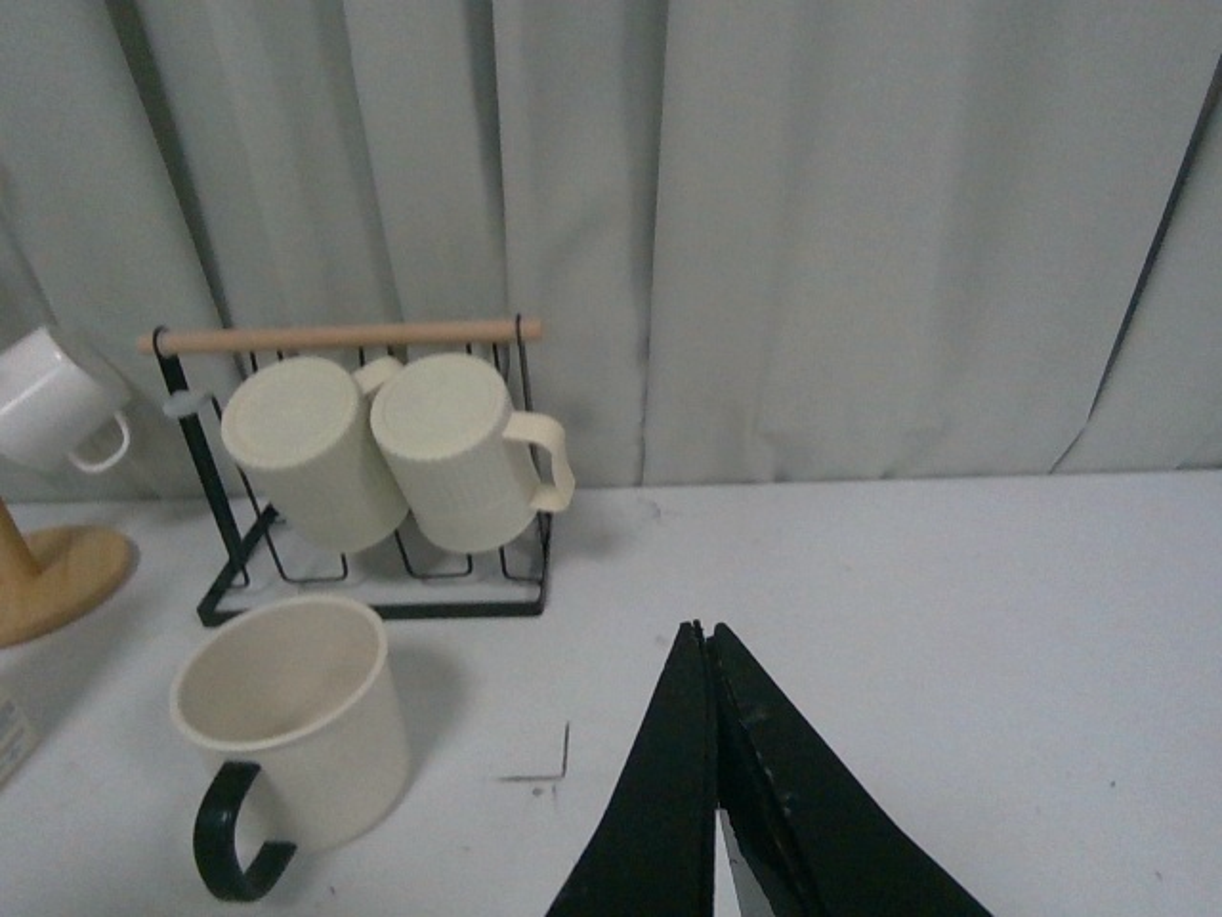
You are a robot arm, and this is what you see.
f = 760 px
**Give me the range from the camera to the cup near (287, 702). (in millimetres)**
394 millimetres

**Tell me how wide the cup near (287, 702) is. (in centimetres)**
8.4 centimetres

